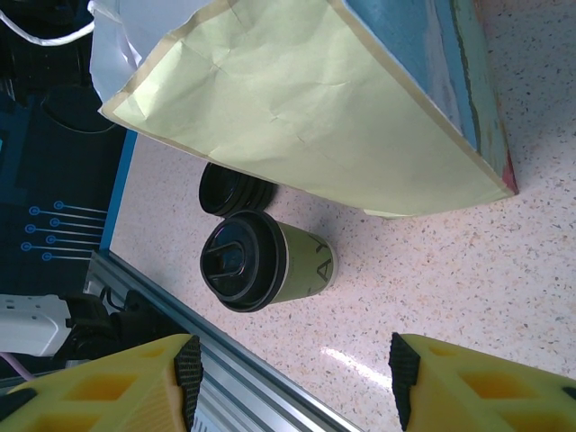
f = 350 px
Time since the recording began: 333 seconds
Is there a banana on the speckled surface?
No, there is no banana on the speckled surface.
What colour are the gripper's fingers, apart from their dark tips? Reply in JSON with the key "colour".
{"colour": "yellow"}
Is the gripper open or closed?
It is open.
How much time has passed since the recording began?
333 seconds have passed since the recording began.
Measure the coffee @ [262, 261] to the spot @ [315, 100], straight line. I need it in cm.
17 centimeters
